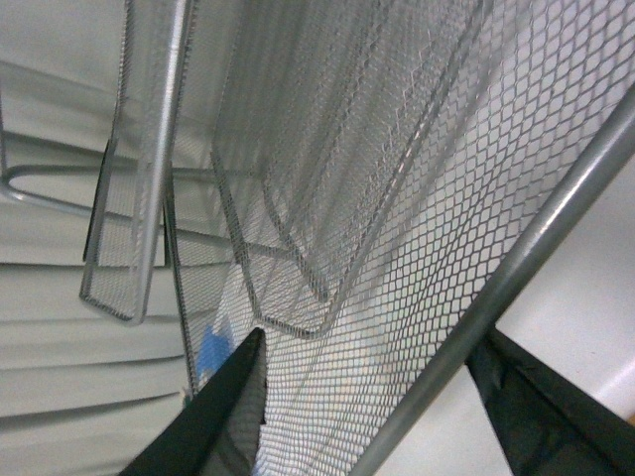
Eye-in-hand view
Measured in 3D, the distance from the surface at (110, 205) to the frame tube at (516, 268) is 30.9 centimeters.
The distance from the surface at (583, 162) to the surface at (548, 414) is 4.5 centimeters.
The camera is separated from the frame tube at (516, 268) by 8.0 centimeters.
